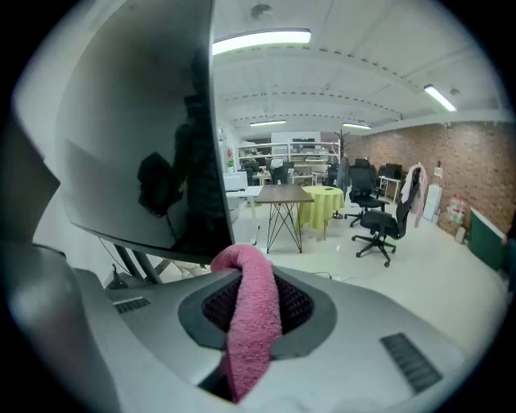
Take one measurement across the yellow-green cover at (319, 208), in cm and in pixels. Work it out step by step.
Real size ≈ 51.4 cm
Opposite edges: (299, 205), (337, 211)
Apparent size = √((337 − 299)² + (211 − 205)²) = 38 px
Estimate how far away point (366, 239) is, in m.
1.258
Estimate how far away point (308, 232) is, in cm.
181.6
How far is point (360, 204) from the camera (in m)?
1.684
